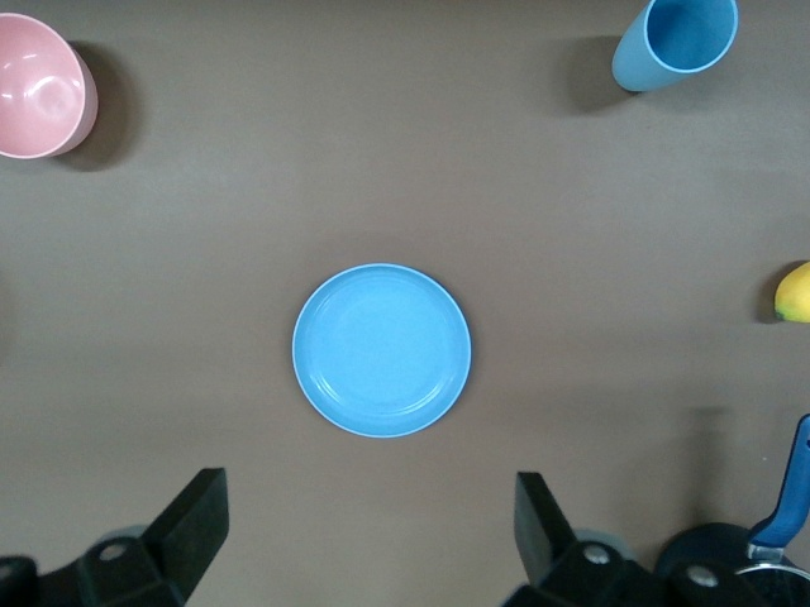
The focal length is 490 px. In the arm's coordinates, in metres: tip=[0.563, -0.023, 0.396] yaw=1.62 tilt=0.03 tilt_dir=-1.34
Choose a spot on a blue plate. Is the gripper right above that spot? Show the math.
Blue plate: pixel (381, 338)
Going straight down, the gripper lands at: (406, 315)
Gap right in the image ≈ -0.029 m
Gap up in the image ≈ -0.027 m
Image right, in the arm's axes = (cos(yaw), sin(yaw)) = (cos(1.62), sin(1.62)) = (-0.049, 0.999)
Image up, in the arm's axes = (-sin(yaw), cos(yaw)) = (-0.999, -0.049)
Move = gap right * image right + gap up * image up = -0.029 * (-0.049, 0.999) + (-0.027) * (-0.999, -0.049) = (0.028, -0.028) m
New position = tip + move = (0.563, -0.023) + (0.028, -0.028) = (0.591, -0.051) m
Distance to move = sqrt(0.028^2 + (-0.028)^2) = 0.040 m
Lined up (within 0.02 m)? 0.040 >= 0.02, so no
